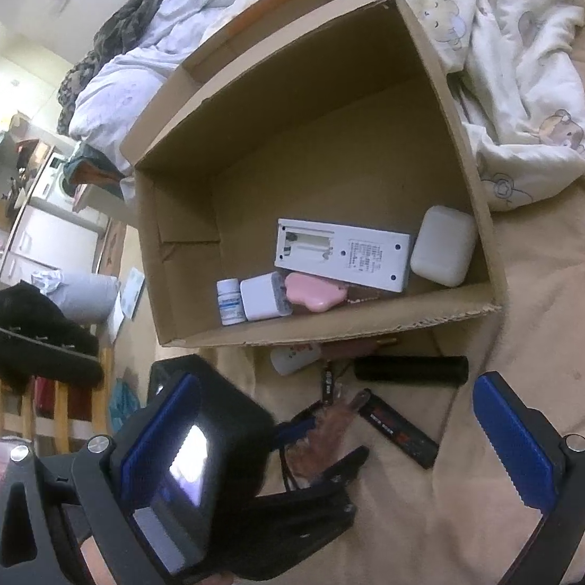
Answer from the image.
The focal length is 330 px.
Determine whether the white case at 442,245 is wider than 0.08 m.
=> No
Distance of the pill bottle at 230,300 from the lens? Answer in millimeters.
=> 321 mm
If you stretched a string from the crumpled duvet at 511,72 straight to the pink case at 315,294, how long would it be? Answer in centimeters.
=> 26.4 cm
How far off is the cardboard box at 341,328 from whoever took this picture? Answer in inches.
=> 7.5 in
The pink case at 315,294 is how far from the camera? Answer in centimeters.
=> 26.3 cm
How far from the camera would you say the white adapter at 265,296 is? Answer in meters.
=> 0.293 m
